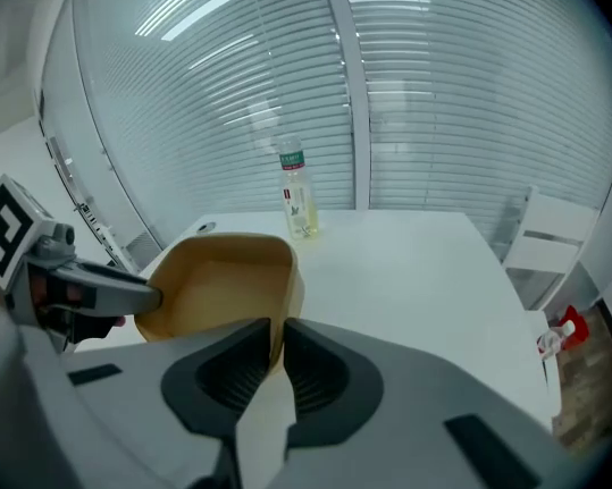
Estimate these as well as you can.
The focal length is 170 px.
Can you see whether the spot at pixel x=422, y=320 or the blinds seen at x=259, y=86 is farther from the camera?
blinds seen at x=259, y=86
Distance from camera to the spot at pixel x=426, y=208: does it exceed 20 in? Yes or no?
No.
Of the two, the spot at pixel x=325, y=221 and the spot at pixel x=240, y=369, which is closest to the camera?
spot at pixel x=240, y=369
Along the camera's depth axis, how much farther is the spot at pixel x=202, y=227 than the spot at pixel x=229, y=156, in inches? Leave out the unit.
2.7
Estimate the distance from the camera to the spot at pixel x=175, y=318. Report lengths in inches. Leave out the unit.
5.8
